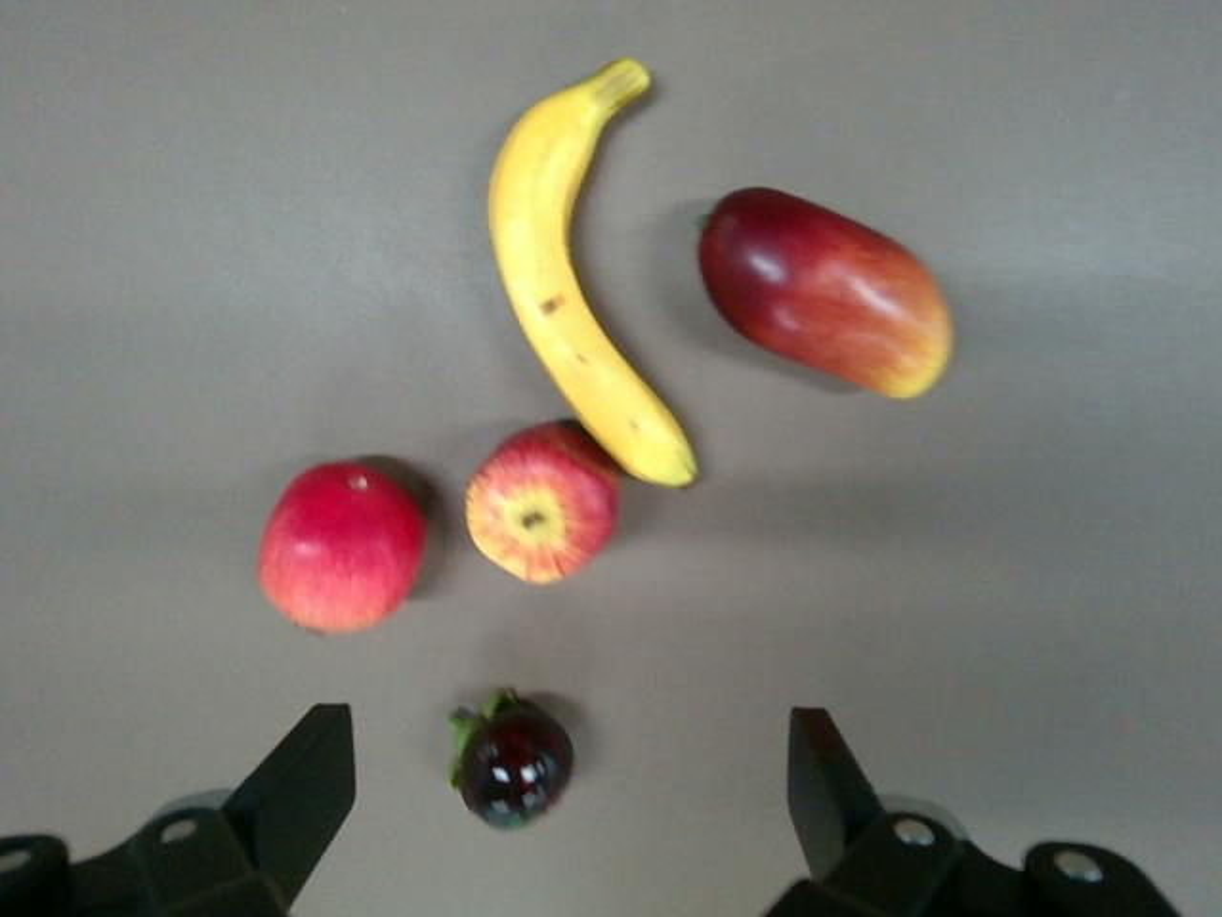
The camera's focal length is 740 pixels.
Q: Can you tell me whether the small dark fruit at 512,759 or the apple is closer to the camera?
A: the apple
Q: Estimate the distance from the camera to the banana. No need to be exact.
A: 13 inches
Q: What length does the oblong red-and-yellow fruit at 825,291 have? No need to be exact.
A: 5 inches
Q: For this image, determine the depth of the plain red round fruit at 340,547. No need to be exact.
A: 13 inches
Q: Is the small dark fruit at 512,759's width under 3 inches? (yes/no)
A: yes
